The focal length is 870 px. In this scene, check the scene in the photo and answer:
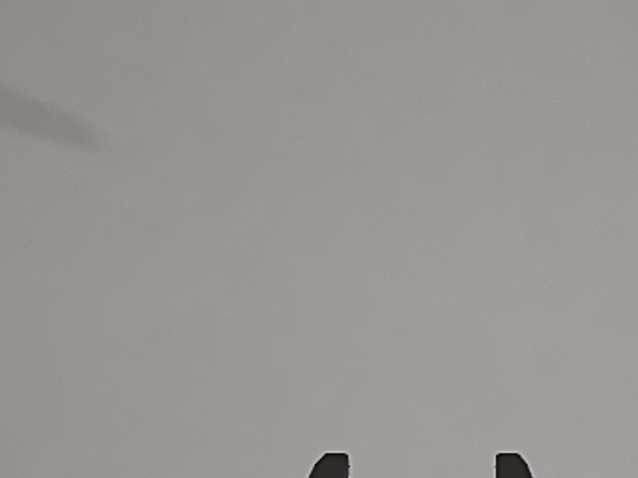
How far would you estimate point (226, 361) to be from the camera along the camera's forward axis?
163mm

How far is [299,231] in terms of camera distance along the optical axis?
0.475 feet

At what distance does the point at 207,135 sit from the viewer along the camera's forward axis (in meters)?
0.137

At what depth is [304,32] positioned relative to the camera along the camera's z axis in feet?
0.413

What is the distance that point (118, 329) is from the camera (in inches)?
6.34

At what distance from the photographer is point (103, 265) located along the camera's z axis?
15.3 cm
